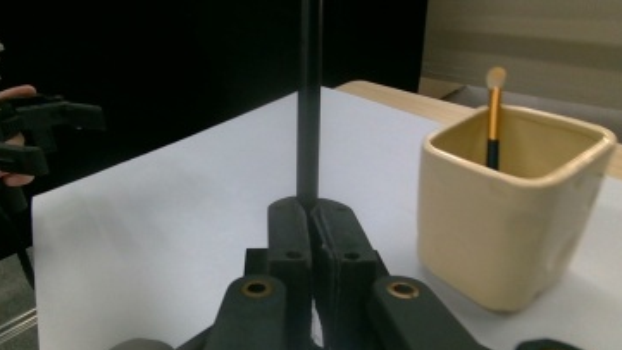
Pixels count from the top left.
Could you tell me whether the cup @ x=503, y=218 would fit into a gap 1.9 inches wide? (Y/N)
N.
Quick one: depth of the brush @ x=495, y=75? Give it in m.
The camera is 0.253 meters from the brush @ x=495, y=75.
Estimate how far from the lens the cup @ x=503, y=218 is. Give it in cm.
It's about 20.5 centimeters away.
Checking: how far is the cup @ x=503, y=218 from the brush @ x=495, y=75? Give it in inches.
My estimate is 4.3 inches.
